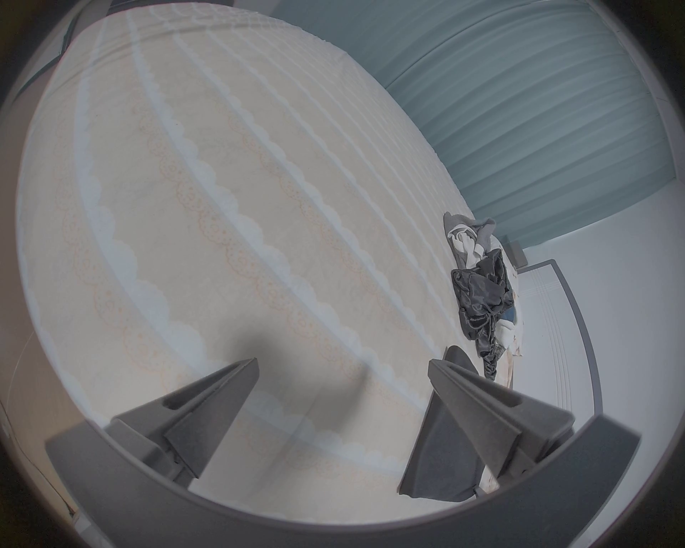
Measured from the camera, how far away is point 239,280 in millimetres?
106

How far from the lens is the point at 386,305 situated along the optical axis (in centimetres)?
18.9

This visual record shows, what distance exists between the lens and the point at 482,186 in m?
1.13

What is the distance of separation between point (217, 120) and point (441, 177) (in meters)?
0.81

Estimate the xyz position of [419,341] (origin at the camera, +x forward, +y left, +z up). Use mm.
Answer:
(211, -97, -84)

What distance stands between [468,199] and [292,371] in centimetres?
169.2

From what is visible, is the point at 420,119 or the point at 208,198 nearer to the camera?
the point at 208,198

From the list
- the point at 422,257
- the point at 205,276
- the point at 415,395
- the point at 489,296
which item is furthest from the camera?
the point at 489,296

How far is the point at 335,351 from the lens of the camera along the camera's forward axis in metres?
0.14

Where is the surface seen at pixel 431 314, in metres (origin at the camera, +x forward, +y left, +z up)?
(0.249, -0.132, -0.059)

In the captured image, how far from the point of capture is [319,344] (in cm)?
12.9

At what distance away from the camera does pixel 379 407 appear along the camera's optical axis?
0.14 metres

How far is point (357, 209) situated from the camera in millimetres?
206

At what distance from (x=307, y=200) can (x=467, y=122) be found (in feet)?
5.11

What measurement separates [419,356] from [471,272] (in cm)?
26.3

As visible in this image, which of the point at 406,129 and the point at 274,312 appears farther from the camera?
the point at 406,129

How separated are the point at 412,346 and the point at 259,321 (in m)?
0.17

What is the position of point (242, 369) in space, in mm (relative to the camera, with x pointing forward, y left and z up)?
(74, 46, -45)

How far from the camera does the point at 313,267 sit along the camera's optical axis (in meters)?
0.15

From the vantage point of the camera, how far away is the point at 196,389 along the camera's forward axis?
0.169 ft

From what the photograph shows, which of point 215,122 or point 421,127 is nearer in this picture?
point 215,122

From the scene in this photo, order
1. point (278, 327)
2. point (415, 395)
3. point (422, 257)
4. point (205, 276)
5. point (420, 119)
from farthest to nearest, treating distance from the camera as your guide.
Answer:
point (420, 119) > point (422, 257) > point (415, 395) > point (278, 327) > point (205, 276)

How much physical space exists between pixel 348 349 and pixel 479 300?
32.1 cm
